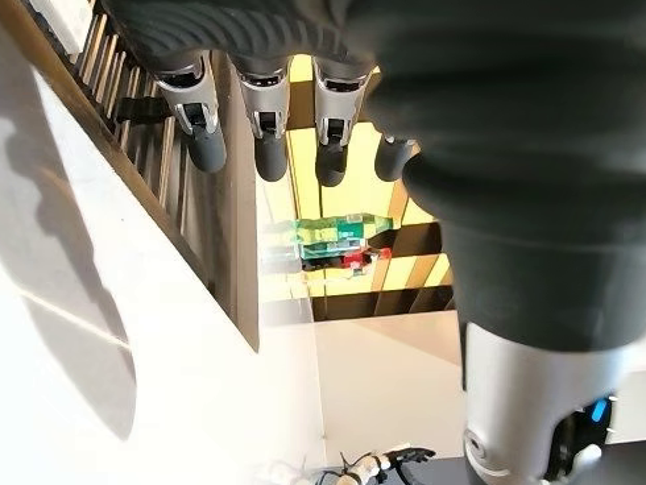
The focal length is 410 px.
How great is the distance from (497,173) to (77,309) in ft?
0.451

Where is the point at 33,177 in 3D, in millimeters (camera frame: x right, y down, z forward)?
(-89, -20, 123)

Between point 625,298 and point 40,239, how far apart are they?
0.148 m

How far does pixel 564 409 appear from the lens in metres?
0.098

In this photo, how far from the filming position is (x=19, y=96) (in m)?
0.120

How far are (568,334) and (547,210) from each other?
0.099 ft

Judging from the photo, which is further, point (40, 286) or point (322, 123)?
point (322, 123)

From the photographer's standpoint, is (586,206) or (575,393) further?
(575,393)

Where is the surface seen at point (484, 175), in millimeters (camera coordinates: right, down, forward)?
(26, -11, 69)

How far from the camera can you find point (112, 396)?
153 millimetres

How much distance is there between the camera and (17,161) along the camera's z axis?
11.7 centimetres

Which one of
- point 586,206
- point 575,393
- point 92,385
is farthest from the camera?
point 92,385

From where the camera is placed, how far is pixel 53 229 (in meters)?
0.129

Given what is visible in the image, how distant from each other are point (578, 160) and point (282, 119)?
13.6cm

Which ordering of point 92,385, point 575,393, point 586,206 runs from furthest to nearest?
point 92,385
point 575,393
point 586,206

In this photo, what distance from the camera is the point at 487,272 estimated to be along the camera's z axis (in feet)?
0.267

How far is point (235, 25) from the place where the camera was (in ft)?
0.289

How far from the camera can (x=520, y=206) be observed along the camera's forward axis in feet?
0.226

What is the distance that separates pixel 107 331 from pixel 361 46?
0.455 ft

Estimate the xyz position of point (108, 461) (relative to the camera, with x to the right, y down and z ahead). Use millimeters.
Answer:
(-81, 83, 147)

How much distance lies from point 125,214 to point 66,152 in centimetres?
4.0

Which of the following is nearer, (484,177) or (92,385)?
(484,177)

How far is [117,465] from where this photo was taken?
152mm
